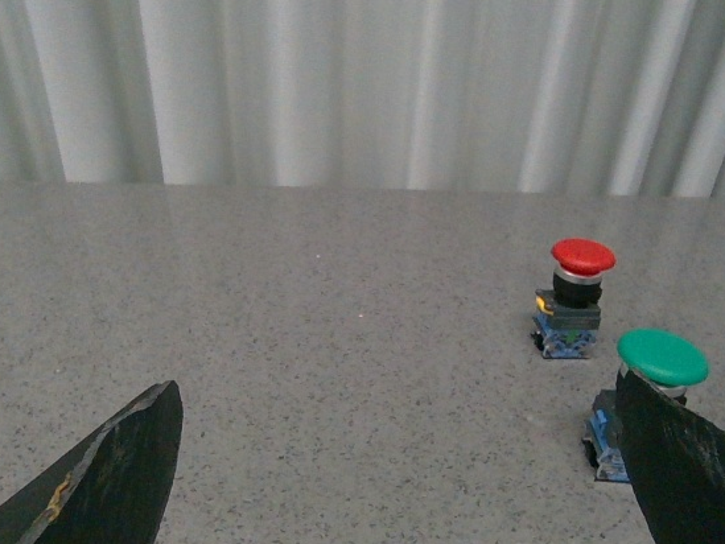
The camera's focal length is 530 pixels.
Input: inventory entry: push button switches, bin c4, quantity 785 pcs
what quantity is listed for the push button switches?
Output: 785 pcs
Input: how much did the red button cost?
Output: can't tell from the photo
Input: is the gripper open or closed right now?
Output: open
Input: how far apart the red button at column 581, row 258 and the green button at column 662, row 355
Give it in centimeters.
Output: 9.4 cm
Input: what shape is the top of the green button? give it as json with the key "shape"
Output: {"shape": "round"}
Input: From the camera, how far is the red button at column 581, row 258 (centimeters)?
Output: 33.2 cm
Input: Checking: how far is the green button at column 662, row 355 from my camera right now (centimeters)?
Output: 25.2 cm
